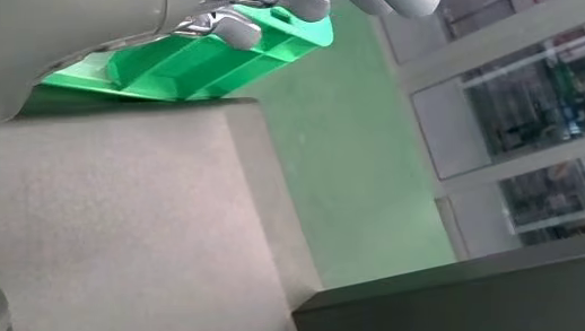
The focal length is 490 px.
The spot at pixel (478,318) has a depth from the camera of 24.2 centimeters.
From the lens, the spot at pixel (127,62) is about 24.4 centimeters away.
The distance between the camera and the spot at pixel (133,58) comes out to 24.3 centimeters.
